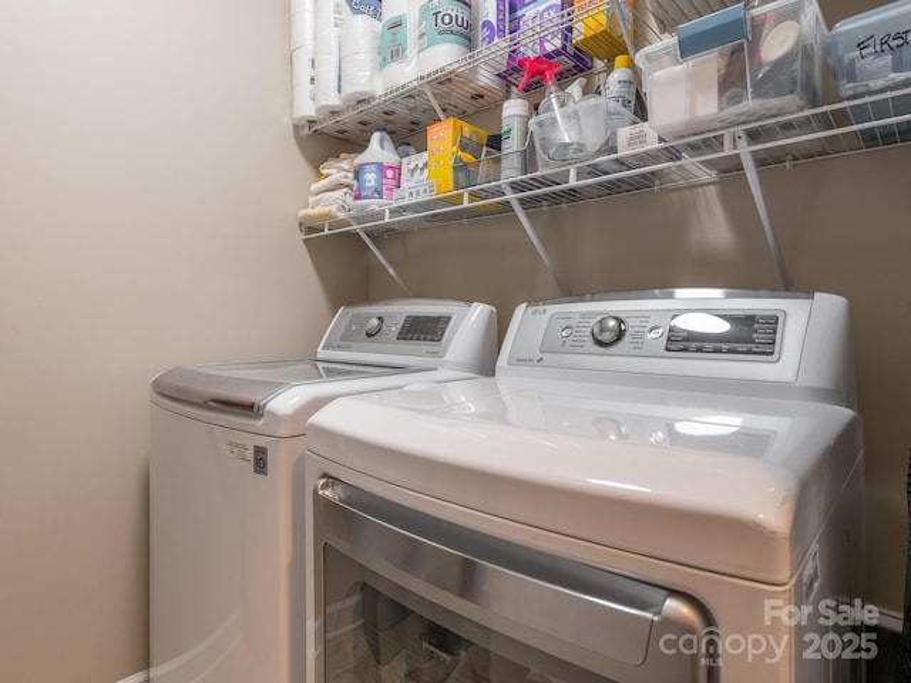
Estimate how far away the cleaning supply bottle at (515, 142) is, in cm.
124.0
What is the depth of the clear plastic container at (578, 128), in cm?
105.6
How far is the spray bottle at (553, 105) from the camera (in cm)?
108.3
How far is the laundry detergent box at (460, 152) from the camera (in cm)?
135.8
